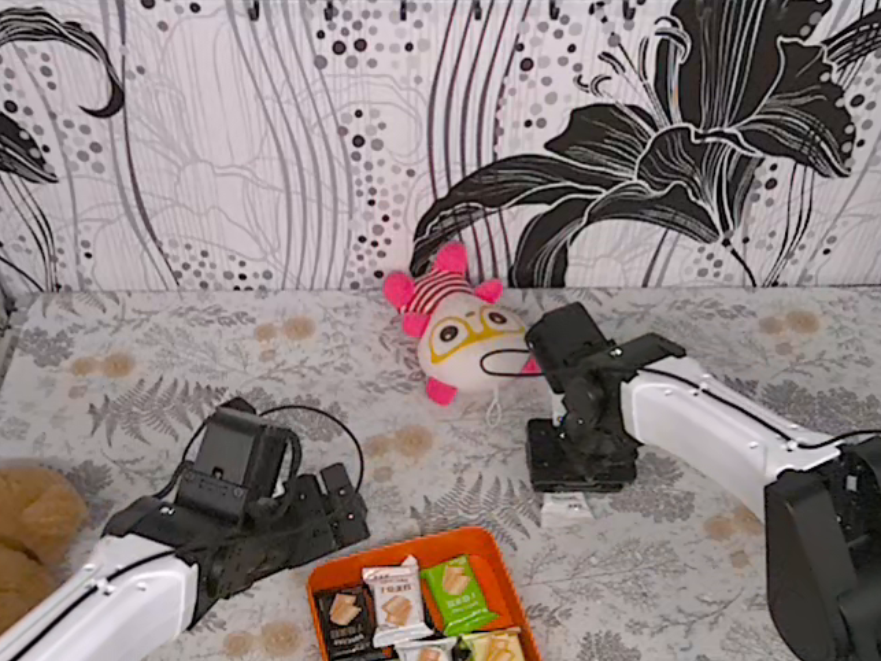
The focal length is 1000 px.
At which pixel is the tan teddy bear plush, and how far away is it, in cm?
(6, 524), 93.0 cm
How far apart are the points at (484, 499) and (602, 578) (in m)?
0.15
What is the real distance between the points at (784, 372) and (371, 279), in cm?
50.6
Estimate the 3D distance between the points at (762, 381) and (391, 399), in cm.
43.1
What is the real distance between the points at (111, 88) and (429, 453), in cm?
51.3
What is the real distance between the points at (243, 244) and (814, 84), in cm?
66.5
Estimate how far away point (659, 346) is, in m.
0.80
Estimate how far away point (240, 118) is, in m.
1.08
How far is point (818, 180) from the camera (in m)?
1.16
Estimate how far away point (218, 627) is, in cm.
96.2
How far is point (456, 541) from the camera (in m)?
1.01
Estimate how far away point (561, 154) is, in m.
1.12
